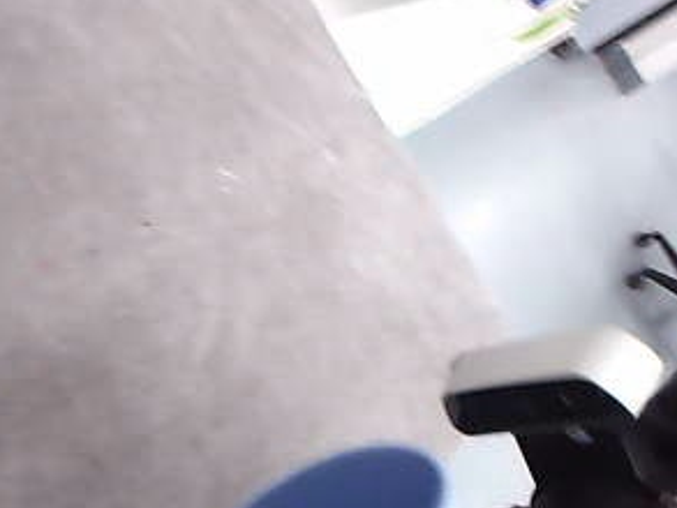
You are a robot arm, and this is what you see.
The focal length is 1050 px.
Of the spot at pixel (361, 271) and the spot at pixel (167, 289), the one nearer the lens is the spot at pixel (167, 289).
Checking the spot at pixel (622, 391) against the spot at pixel (248, 68), the farther from the camera turns out to be the spot at pixel (248, 68).
The distance of the spot at pixel (105, 280) from the spot at pixel (361, 271) is about 0.262 m.
Looking through the camera, the spot at pixel (91, 345) is about 0.529 m away.
The spot at pixel (673, 472) is at a depth of 0.305 m.
